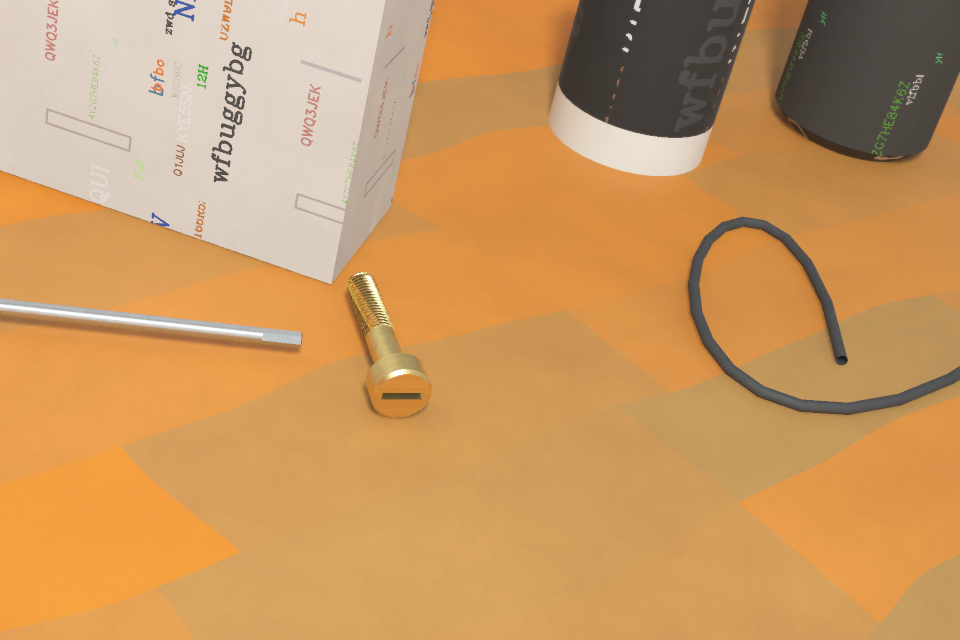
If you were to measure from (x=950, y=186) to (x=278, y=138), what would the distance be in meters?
0.285

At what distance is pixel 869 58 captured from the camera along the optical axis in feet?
1.747

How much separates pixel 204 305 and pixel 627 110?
6.93 inches

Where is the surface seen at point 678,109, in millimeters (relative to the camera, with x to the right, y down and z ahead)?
(67, -71, 495)

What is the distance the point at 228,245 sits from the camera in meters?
0.410

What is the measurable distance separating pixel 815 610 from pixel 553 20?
1.096 feet

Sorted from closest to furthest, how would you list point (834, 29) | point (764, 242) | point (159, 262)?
point (159, 262) → point (764, 242) → point (834, 29)

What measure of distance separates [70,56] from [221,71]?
0.044 metres

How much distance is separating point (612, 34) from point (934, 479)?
0.599 ft

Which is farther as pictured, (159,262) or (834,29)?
(834,29)

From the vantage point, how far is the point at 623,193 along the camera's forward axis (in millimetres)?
493

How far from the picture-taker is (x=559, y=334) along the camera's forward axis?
0.412 metres

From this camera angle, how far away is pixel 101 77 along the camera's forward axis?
394 mm

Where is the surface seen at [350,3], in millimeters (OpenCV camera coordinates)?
(-32, -78, 364)

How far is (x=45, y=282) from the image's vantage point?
0.380 m

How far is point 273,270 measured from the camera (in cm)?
40.8

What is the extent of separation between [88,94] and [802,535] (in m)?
0.220

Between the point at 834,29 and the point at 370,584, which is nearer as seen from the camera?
the point at 370,584

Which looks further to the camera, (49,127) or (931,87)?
(931,87)

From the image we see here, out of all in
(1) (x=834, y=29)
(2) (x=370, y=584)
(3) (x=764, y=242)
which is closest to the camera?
(2) (x=370, y=584)

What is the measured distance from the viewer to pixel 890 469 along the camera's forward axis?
39.2cm

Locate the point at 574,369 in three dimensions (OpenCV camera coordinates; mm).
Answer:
(26, 13, 399)

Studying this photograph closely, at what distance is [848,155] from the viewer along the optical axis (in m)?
0.558
